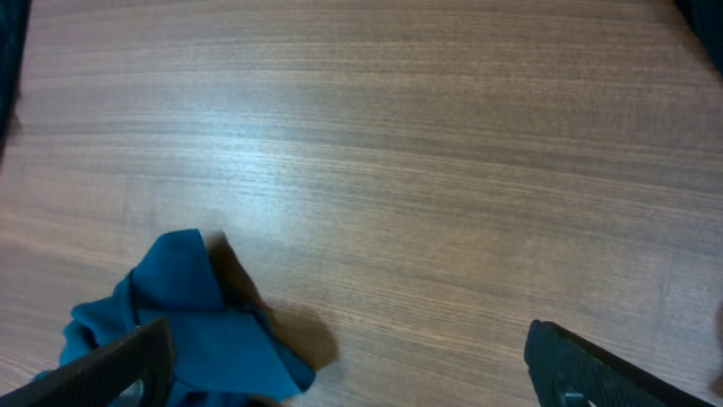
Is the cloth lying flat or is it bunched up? Bunched up
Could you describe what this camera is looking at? The camera looks down on a brown wood-grain surface with a bright patch of reflected light. A piece of blue fabric lies at the lower left, and two dark gripper fingers poke in from the bottom edge. Parts of other dark things are just visible at the upper corners.
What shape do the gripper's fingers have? They are long and narrow, with angled tips.
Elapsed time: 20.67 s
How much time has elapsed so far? 20.67 s
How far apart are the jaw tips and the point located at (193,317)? Roughly 26.7cm
